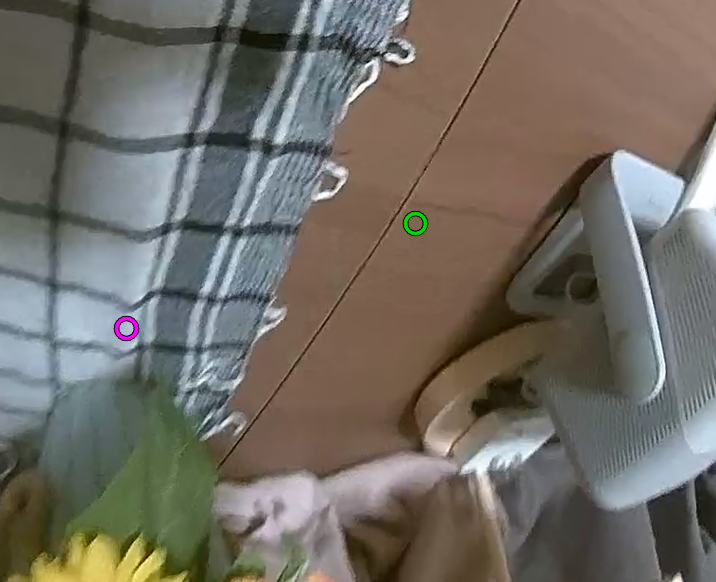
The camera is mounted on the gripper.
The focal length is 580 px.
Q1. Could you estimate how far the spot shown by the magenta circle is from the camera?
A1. ~32.8 cm.

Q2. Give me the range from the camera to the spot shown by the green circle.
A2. ~33.7 cm.

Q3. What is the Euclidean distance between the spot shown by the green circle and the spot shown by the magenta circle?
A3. ~18.1 cm.

